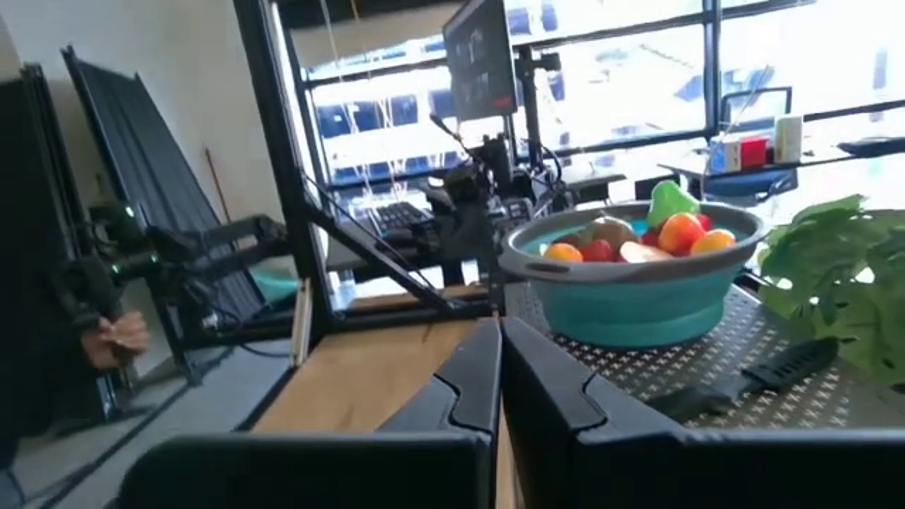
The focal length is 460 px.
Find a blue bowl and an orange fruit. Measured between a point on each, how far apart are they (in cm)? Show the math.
Blue bowl: at (617, 304), depth ~ 30.1 cm
Orange fruit: at (560, 252), depth ~ 32.1 cm
Offset in the image plane ~ 4.8 cm
Depth offset = 32.1 - 30.1 = 2.0 cm
Total distance = sqrt(offset in the image plane**2 + depth offset**2) = sqrt(4.8**2 + 2.0**2) = 5.2 cm
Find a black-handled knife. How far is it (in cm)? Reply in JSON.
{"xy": [699, 400], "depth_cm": 25.4}
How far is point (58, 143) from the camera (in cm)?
220.9
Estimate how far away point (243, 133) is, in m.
3.293
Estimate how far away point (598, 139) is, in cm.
353.0
